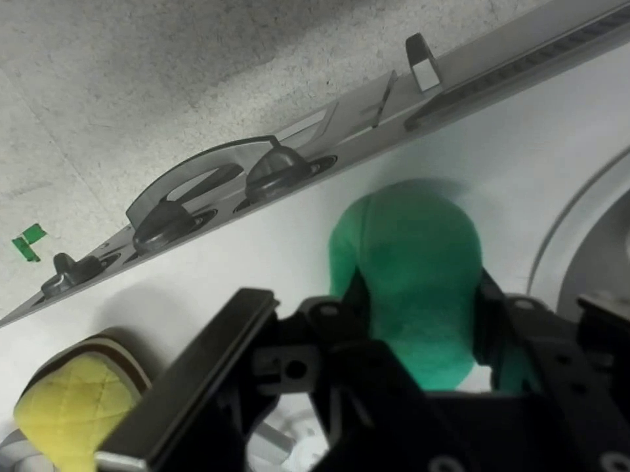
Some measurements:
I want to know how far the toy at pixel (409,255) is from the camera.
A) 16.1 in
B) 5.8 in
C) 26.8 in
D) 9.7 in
B) 5.8 in
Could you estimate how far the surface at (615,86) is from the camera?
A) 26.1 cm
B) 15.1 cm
B) 15.1 cm
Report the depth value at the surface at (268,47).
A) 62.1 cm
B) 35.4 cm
A) 62.1 cm
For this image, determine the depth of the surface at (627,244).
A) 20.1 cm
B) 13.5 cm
A) 20.1 cm
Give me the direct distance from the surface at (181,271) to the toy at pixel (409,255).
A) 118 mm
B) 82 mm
A) 118 mm
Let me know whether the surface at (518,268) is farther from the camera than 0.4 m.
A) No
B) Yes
A) No
